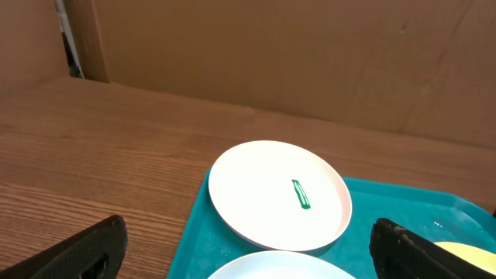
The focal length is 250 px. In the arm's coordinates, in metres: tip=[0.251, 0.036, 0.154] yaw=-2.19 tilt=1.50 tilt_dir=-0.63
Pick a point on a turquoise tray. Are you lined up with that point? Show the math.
Turquoise tray: pixel (435, 213)
Going straight down, the gripper lands: below the image
Offset right in the image ≈ 0.295 m
Offset up in the image ≈ 0.196 m
Image right, in the arm's axes = (cos(yaw), sin(yaw)) = (cos(-2.19), sin(-2.19)) = (-0.580, -0.814)
Image up, in the arm's axes = (-sin(yaw), cos(yaw)) = (0.814, -0.580)
Move = offset right * image right + offset up * image up = 0.295 * (-0.580, -0.814) + 0.196 * (0.814, -0.580) = (-0.012, -0.354) m
New position = tip + move = (0.251, 0.036) + (-0.012, -0.354) = (0.239, -0.318) m
Distance to move = sqrt((-0.012)^2 + (-0.354)^2) = 0.354 m
Lined up (within 0.02 m)? 0.354 >= 0.02, so no
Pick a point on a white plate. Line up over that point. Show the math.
White plate: pixel (262, 171)
Going straight down, the gripper lands: below the image
Offset right in the image ≈ 0.041 m
Offset up in the image ≈ 0.240 m
Image right, in the arm's axes = (cos(yaw), sin(yaw)) = (cos(-2.19), sin(-2.19)) = (-0.580, -0.814)
Image up, in the arm's axes = (-sin(yaw), cos(yaw)) = (0.814, -0.580)
Move = offset right * image right + offset up * image up = 0.041 * (-0.580, -0.814) + 0.240 * (0.814, -0.580) = (0.172, -0.173) m
New position = tip + move = (0.251, 0.036) + (0.172, -0.173) = (0.423, -0.137) m
Distance to move = sqrt(0.172^2 + (-0.173)^2) = 0.244 m
Lined up already (within 0.02 m)? 0.244 >= 0.02, so no
